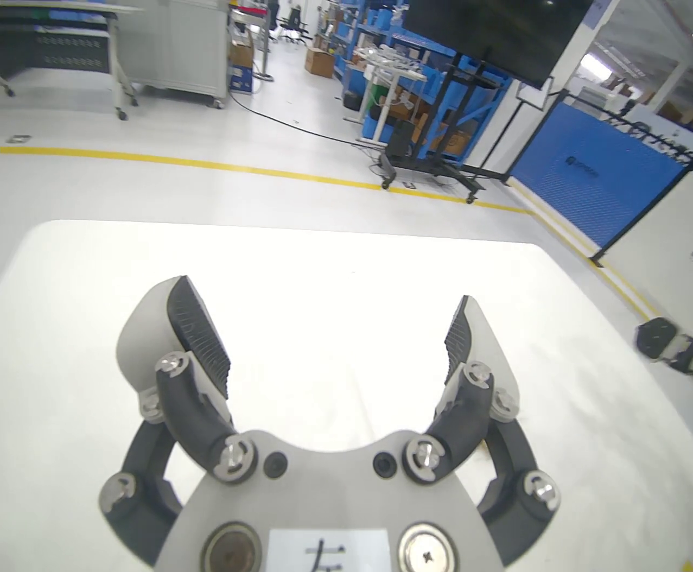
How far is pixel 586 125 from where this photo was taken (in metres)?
2.336

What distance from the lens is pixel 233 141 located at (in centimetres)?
203.7

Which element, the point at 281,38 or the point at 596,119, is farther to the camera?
the point at 281,38

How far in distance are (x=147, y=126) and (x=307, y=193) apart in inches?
52.98

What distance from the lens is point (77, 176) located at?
4.191ft

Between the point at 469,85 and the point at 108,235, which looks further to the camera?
the point at 469,85

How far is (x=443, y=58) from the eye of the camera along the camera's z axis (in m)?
2.827

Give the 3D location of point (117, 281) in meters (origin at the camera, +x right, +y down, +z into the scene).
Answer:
(-0.254, -0.005, 0.267)

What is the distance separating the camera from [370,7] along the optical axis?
370.3 centimetres

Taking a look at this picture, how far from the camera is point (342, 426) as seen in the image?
0.826 ft

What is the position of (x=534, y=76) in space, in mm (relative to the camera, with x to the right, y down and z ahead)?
(1521, -1687, 1985)

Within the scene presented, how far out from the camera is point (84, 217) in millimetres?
1120

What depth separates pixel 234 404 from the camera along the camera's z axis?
0.233 m

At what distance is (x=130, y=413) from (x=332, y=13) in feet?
23.713

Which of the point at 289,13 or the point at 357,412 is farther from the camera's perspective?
the point at 289,13

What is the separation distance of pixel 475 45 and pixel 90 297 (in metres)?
2.543

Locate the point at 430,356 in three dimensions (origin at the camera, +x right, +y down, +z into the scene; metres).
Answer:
(0.108, 0.091, 0.339)

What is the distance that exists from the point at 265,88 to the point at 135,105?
1824 millimetres

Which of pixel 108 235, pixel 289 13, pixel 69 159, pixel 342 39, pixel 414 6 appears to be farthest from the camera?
pixel 289 13

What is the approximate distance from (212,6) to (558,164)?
360.1 cm

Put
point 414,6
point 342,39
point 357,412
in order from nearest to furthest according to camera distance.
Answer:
point 357,412 → point 414,6 → point 342,39

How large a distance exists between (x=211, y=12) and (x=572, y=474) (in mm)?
3477

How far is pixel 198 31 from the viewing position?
208.8cm
